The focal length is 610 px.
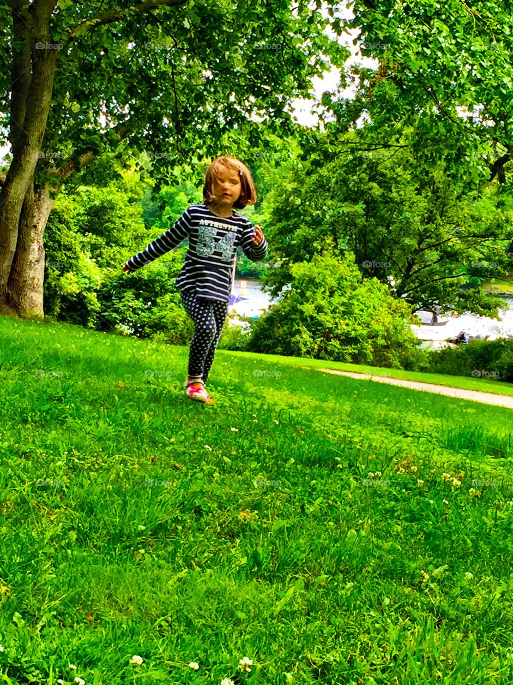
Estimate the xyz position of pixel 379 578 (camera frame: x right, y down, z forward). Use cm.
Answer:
(61, 117, 302)

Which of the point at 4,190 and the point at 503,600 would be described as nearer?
the point at 503,600

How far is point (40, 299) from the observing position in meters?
16.6

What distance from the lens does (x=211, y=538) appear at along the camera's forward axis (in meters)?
3.23

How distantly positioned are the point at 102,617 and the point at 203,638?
0.41 metres

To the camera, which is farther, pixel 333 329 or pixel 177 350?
pixel 333 329

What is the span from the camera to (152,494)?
11.6 feet

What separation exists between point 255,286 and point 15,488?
75.2 metres

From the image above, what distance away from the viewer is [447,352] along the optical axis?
23435 mm

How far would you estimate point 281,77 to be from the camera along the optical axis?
43.1 feet

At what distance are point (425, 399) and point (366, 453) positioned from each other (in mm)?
5666

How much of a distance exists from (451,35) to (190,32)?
563 centimetres

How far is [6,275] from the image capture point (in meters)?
15.3

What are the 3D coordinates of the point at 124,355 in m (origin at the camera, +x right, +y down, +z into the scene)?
(-1.92, 0.18, 8.82)

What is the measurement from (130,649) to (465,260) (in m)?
30.4

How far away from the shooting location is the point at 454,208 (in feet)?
97.2

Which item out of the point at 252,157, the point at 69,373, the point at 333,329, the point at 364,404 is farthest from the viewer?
the point at 333,329

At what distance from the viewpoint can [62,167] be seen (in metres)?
16.7

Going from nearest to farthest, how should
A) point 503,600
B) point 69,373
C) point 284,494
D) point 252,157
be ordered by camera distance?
point 503,600 → point 284,494 → point 69,373 → point 252,157

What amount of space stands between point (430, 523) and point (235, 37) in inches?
447

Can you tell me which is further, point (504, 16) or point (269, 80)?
point (269, 80)

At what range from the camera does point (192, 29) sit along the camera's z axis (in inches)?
488

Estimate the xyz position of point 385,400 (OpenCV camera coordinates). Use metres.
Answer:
(1.92, 0.87, 9.02)
